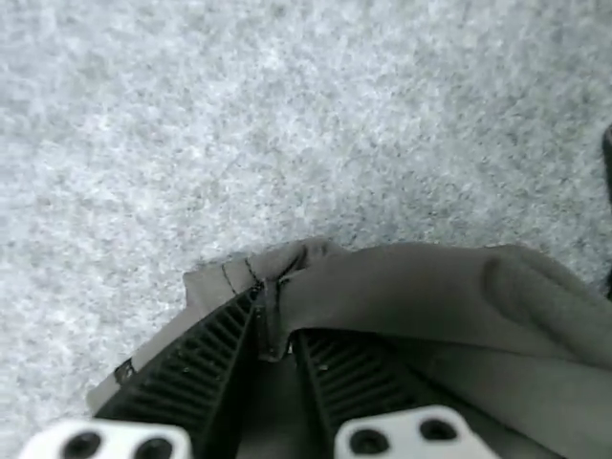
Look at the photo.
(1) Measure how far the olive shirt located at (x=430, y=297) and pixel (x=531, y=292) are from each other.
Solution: Roughly 2.5 centimetres
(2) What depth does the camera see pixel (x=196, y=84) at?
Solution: Roughly 11.3 centimetres
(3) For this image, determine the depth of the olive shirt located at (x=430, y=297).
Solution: Roughly 11.8 centimetres
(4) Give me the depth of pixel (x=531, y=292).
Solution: Roughly 11.4 centimetres
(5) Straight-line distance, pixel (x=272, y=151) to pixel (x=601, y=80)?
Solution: Roughly 8.5 centimetres
